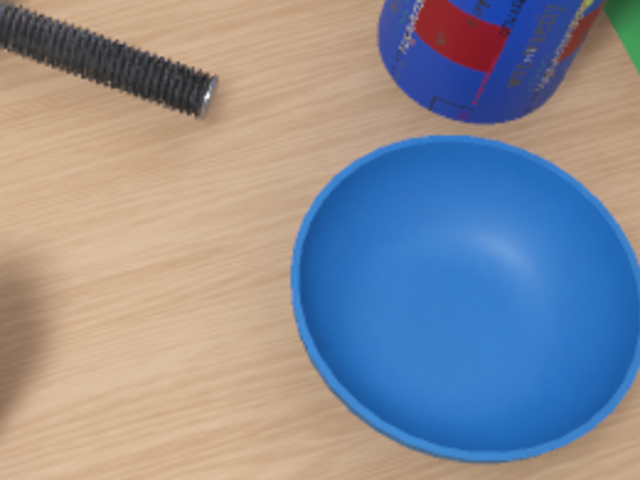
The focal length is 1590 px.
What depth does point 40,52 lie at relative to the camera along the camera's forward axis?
0.623 m

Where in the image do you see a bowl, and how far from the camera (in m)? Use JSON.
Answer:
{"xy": [468, 299], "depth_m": 0.624}

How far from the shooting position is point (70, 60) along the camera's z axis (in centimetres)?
62.4

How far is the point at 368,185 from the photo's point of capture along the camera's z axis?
0.614 m

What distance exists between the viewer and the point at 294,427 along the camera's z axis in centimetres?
59.3

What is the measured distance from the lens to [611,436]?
2.008 feet

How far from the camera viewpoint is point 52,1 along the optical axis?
0.661 m

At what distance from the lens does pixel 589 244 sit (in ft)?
2.026
